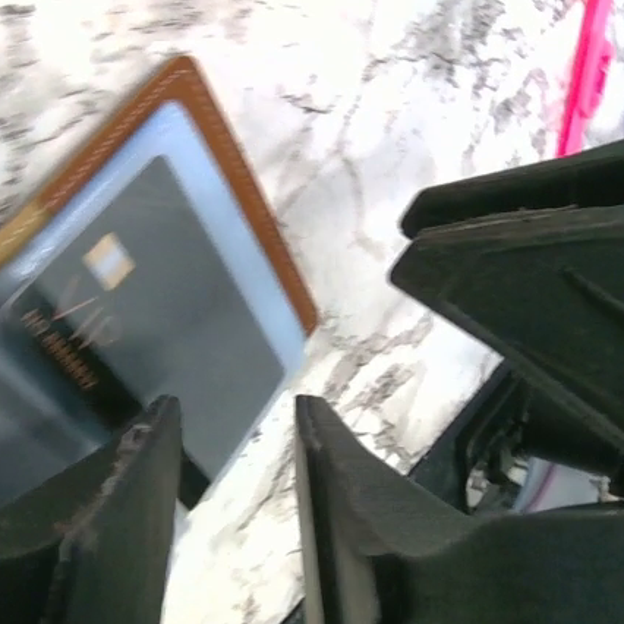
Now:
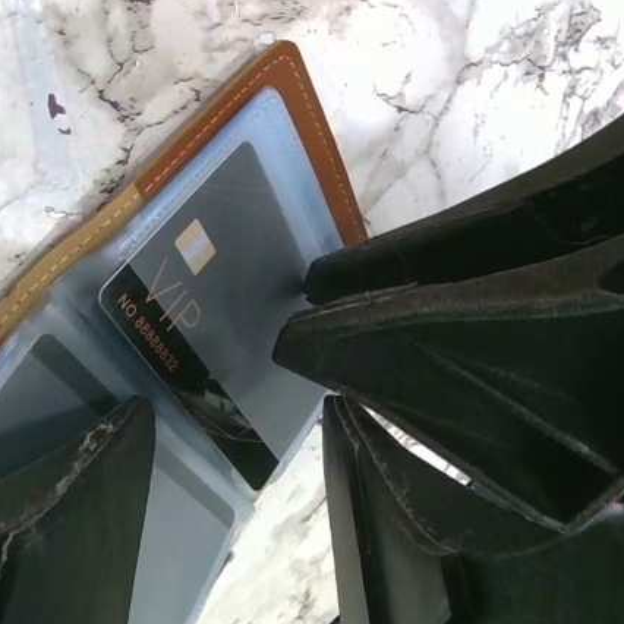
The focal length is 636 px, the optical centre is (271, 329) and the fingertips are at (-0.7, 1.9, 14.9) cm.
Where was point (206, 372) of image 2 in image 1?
[126, 389]
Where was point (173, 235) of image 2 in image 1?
[83, 250]
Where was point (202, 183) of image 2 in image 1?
[113, 198]
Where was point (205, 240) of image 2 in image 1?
[121, 254]
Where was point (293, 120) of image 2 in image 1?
[200, 133]
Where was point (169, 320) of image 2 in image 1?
[82, 337]
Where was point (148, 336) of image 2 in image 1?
[59, 354]
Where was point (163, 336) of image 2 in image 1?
[77, 354]
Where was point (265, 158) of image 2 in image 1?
[176, 171]
